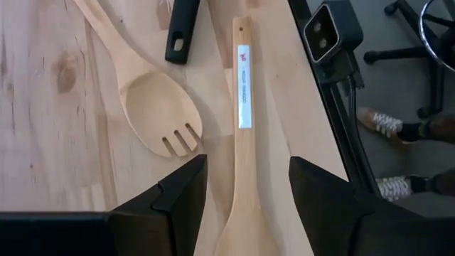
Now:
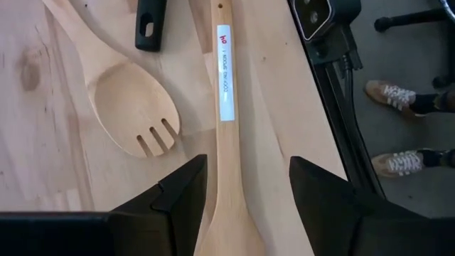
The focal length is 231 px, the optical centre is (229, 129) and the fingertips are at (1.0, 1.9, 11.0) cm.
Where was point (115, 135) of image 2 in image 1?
[143, 136]
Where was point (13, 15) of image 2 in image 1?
[56, 25]
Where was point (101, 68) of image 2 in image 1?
[133, 75]
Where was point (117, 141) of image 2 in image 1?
[145, 141]
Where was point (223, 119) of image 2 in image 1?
[241, 127]
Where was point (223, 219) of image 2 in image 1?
[239, 218]
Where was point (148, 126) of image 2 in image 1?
[172, 130]
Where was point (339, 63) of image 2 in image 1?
[343, 83]
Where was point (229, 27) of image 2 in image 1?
[249, 47]
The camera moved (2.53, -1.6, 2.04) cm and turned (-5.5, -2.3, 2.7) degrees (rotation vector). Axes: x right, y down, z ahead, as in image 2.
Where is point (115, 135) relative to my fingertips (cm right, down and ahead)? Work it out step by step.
Match in image 1: (143, 136)
Lens distortion: small
With the camera's turn undone = (143, 136) rotated by (5.5, 2.3, -2.7) degrees = (153, 118)
Shift in x = 153 - 115 = 38 px
Pixels from centre = 153 - 229 = -76 px
Depth = (focal length · move right - pixels from centre · move ahead) / shift = (231 · 2.53 - (-76) · 2.04) / 38 = (584.43 - (-155.04)) / 38 = 739.47 / 38 = 19.5 cm
Right of the camera = (x - centre x) · depth / focal length = (115 - 229) · 19.5 / 231 = -9.6 cm
Down from the camera = (y - centre y) · depth / focal length = (135 - 129) · 19.5 / 231 = 0.5 cm
Offset = (right, down, depth) - fingertips = (-9.6, 0.5, 19.5) - (1.0, 1.9, 11.0) = (-10.6, -1.4, 8.5) cm
Between the fingers? no
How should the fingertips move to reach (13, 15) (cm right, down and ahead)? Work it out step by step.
Match in image 1: (56, 25)
Lens distortion: small
With the camera's turn undone = (56, 25) rotated by (5.5, 2.3, -2.7) degrees = (57, 9)
Shift in x = 57 - 13 = 44 px
Pixels from centre = 57 - 229 = -172 px
Depth = (focal length · move right - pixels from centre · move ahead) / shift = (231 · 2.53 - (-172) · 2.04) / 44 = (584.43 - (-350.88)) / 44 = 935.31 / 44 = 21.3 cm
Right of the camera ≈ -20.1 cm
Down from the camera ≈ -10.7 cm
Offset = (right, down, depth) - fingertips = (-20.1, -10.7, 21.3) - (1.0, 1.9, 11.0) = (-21.1, -12.6, 10.3) cm
Between the fingers? no
